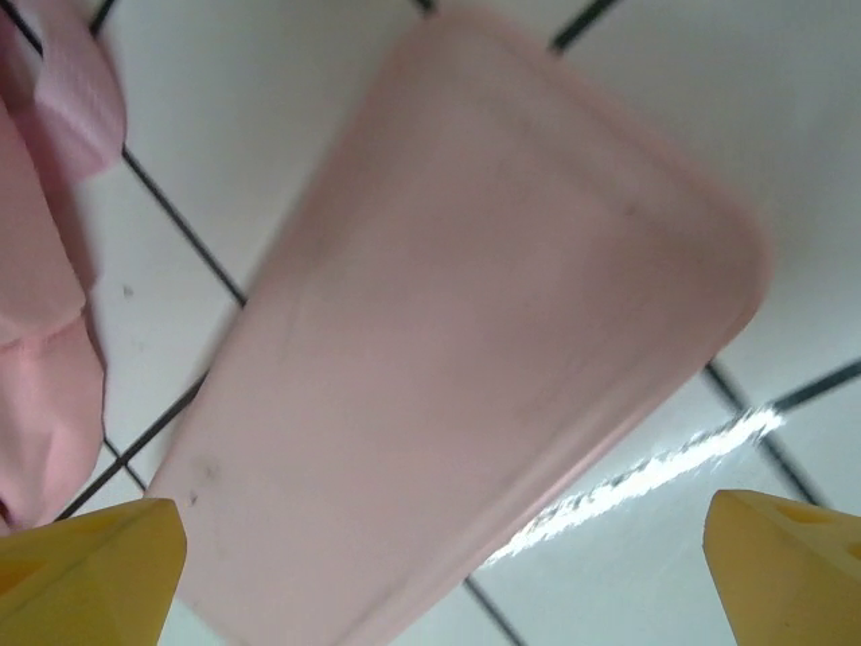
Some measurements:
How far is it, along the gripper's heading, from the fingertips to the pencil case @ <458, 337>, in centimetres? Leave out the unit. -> 6.5
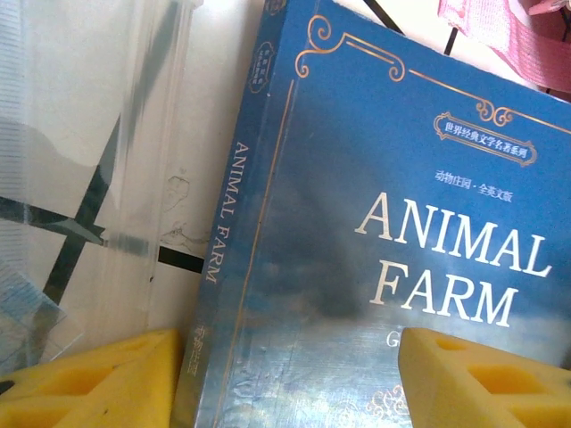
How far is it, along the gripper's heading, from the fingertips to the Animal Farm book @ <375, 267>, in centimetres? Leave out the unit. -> 1.2
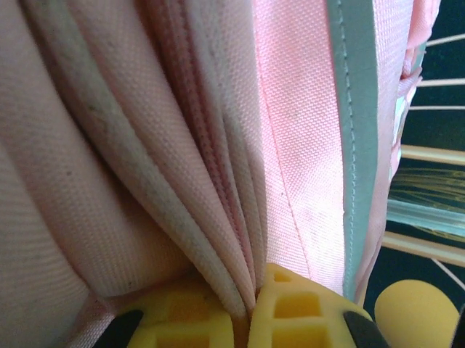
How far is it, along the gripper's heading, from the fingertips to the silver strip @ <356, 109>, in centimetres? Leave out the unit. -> 2.2
